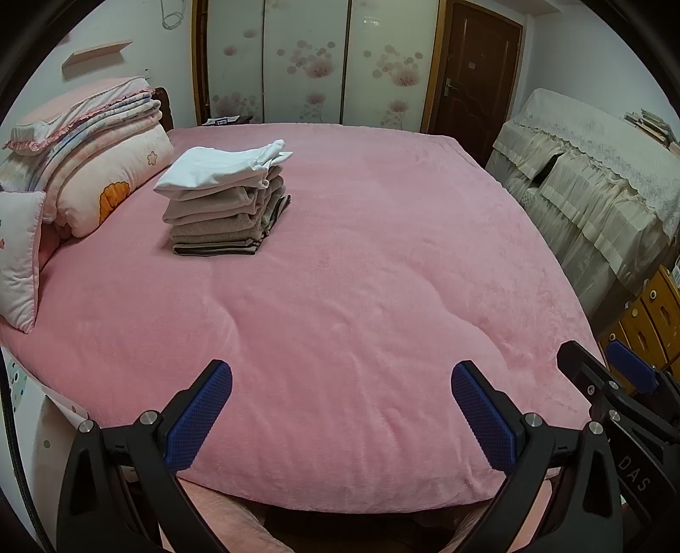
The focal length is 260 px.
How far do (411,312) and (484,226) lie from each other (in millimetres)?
461

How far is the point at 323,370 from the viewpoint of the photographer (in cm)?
40.7

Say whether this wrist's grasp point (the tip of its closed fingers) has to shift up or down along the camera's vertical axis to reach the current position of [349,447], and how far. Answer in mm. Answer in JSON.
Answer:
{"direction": "down", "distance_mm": 192}

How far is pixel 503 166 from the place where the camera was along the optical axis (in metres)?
1.409

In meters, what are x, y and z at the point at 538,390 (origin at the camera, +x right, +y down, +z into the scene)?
(0.388, 0.199, 0.372)

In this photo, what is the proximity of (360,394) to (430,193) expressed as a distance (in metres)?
0.731

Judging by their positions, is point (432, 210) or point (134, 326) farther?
point (432, 210)

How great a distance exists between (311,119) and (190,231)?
6.732ft

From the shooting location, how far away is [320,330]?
1.498 feet

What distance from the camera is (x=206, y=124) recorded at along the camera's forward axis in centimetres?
177.3

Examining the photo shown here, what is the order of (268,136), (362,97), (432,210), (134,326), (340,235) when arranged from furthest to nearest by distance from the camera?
(362,97) > (268,136) > (432,210) > (340,235) > (134,326)

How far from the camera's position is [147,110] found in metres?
0.706

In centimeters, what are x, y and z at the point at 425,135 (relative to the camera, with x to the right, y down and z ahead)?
(57.3, -100.8, 145.6)

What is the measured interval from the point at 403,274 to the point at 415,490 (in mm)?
426

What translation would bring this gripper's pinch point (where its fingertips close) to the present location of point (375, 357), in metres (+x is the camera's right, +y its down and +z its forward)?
(0.061, 0.082, 0.294)

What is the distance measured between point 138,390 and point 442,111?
10.611 feet

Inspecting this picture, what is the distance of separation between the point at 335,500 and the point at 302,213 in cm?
67.4

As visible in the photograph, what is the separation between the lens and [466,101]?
82.34 inches

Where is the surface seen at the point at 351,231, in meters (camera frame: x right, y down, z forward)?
(0.033, -0.145, 0.662)

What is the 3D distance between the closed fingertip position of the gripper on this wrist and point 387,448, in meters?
0.284

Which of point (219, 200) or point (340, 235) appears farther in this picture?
point (340, 235)

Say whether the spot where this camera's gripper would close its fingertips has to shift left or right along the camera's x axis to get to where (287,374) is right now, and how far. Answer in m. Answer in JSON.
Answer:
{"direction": "left", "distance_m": 0.082}

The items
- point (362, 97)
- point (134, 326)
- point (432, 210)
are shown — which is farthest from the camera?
point (362, 97)

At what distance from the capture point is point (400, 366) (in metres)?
0.416

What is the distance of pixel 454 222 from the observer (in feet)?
2.356

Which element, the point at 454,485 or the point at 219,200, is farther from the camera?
the point at 219,200

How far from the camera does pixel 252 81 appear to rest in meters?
1.783
